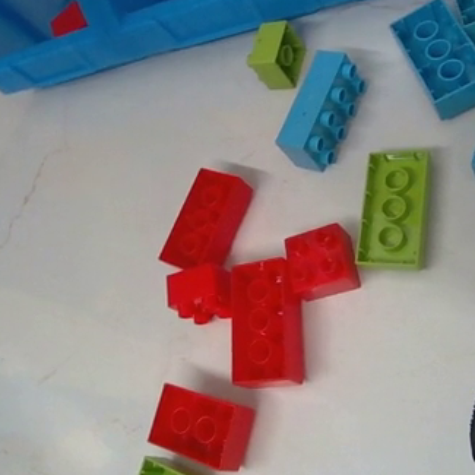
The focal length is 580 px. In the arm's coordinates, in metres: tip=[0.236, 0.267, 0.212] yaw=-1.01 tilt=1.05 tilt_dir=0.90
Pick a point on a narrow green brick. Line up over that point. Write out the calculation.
Narrow green brick: pixel (390, 243)
Spot straight below the gripper: (455, 468)
Gap right in the image ≈ -0.011 m
Gap up in the image ≈ 0.104 m
Image right, in the arm's axes = (cos(yaw), sin(yaw)) = (cos(-1.01), sin(-1.01)) = (0.532, -0.847)
Image up, in the arm's axes = (-sin(yaw), cos(yaw)) = (0.847, 0.532)
Move = gap right × image right + gap up × image up = -0.011 × (0.532, -0.847) + 0.104 × (0.847, 0.532) = (0.082, 0.065) m
Target = tip + move = (0.236, 0.267) + (0.082, 0.065) = (0.318, 0.332) m
Length of the move = √(0.082² + 0.065²) = 0.105 m
Lined up before the move (within 0.02 m)? 0.105 ≥ 0.02, so no
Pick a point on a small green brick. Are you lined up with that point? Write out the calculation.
Small green brick: pixel (276, 54)
Spot straight below the gripper: (455, 468)
Gap right in the image ≈ -0.058 m
Gap up in the image ≈ 0.231 m
Image right, in the arm's axes = (cos(yaw), sin(yaw)) = (cos(-1.01), sin(-1.01)) = (0.532, -0.847)
Image up, in the arm's axes = (-sin(yaw), cos(yaw)) = (0.847, 0.532)
Move = gap right × image right + gap up × image up = -0.058 × (0.532, -0.847) + 0.231 × (0.847, 0.532) = (0.165, 0.172) m
Target = tip + move = (0.236, 0.267) + (0.165, 0.172) = (0.401, 0.439) m
Length of the move = √(0.165² + 0.172²) = 0.238 m
Lined up (within 0.02 m)? 0.238 ≥ 0.02, so no
